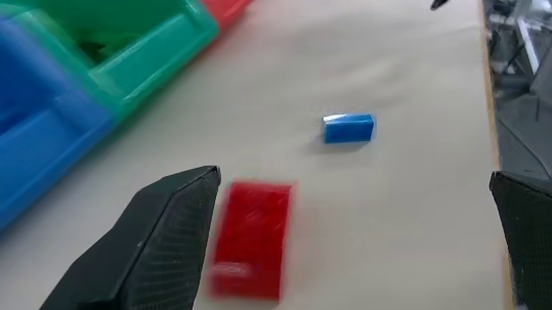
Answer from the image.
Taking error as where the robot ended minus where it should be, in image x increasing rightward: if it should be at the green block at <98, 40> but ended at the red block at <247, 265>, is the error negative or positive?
positive

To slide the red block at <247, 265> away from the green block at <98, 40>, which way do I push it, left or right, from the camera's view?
right

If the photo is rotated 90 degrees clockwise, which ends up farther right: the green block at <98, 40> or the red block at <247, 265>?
the green block

